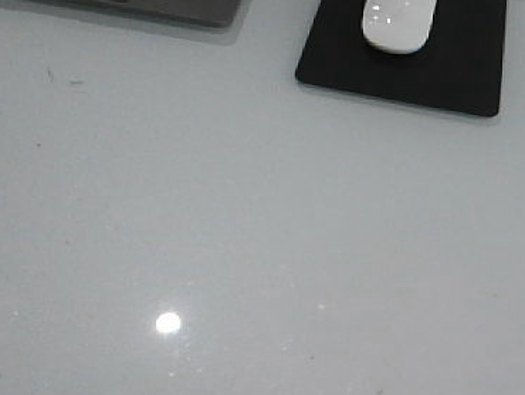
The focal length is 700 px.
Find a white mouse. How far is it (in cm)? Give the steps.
Position in the image: (402, 13)
Edge pixels: (363, 8), (432, 20)
Apparent size = sqrt((432 - 363)^2 + (20 - 8)^2) = 70 px
True size: about 5.8 cm
Depth = focal length * true size / apparent size = 700 * 5.8 / 70 = 58.0 cm
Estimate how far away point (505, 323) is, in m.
0.43
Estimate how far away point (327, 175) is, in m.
0.49
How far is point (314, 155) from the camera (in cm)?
50.6
